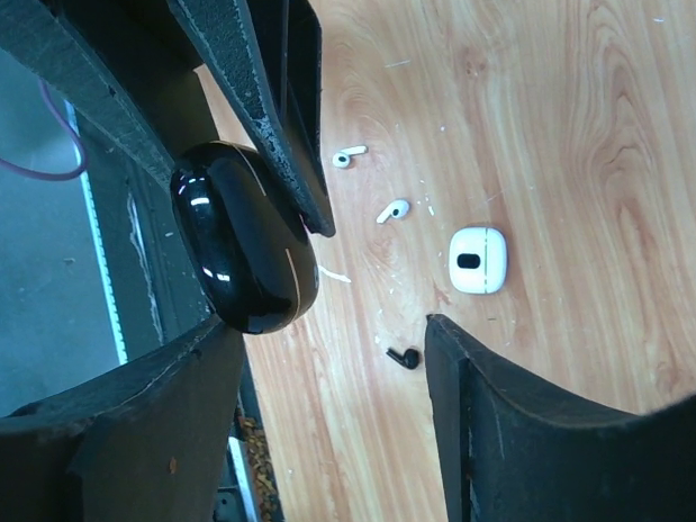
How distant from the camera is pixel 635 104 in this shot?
36.4 centimetres

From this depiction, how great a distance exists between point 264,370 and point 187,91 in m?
0.361

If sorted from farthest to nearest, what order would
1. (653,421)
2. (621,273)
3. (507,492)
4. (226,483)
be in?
(226,483) → (621,273) → (507,492) → (653,421)

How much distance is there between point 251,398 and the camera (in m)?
0.510

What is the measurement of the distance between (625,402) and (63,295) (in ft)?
1.923

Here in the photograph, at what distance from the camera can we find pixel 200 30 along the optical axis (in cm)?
11.7

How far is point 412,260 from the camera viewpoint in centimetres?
42.7

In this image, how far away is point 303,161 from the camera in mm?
145

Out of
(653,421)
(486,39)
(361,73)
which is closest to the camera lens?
(653,421)

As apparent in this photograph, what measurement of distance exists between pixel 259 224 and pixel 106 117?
5.1cm

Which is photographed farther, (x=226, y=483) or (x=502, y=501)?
(x=226, y=483)

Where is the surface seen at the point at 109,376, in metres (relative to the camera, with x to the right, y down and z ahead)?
(-0.047, 0.023, 0.095)

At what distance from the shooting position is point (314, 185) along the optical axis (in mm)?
149

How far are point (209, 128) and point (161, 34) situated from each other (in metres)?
0.033

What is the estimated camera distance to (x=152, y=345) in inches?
20.57

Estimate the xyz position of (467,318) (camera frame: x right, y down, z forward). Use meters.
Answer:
(0.103, 0.050, 0.414)

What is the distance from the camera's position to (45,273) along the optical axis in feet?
1.871

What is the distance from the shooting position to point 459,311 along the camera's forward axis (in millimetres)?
416

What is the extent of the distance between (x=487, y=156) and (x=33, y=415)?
38.5 cm

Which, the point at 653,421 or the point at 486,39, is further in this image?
the point at 486,39

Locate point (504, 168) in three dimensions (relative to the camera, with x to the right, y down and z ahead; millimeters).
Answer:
(130, -77, 398)

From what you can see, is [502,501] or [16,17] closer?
[502,501]

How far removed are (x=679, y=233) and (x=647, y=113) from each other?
0.095 m
